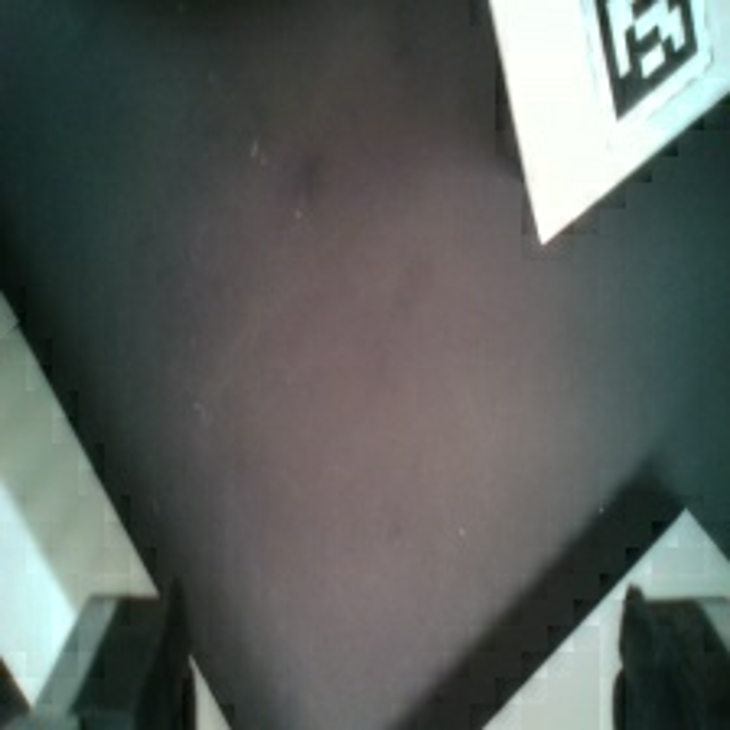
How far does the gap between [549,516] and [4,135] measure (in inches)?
6.88

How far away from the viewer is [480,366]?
161 mm

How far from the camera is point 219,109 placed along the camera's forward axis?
0.14 metres

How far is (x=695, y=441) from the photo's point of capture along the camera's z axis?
170mm

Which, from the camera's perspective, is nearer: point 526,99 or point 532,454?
point 526,99

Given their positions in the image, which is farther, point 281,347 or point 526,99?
point 281,347

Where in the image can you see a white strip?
(34, 457)

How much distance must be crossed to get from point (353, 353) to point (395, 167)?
0.111 feet

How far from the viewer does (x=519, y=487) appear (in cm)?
16.9

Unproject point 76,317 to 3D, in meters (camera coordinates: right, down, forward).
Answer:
(-0.086, -0.007, 0.151)

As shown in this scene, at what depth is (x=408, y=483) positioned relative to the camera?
0.545 ft

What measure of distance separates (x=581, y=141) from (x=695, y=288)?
71 mm

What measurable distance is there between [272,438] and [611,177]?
0.337 ft

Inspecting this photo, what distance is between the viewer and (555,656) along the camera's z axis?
0.18 m

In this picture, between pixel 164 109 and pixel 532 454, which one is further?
pixel 532 454

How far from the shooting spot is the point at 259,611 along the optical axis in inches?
6.68

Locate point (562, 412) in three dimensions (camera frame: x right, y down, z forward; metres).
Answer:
(0.062, 0.010, 0.165)

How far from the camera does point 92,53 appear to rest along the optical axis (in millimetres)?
140
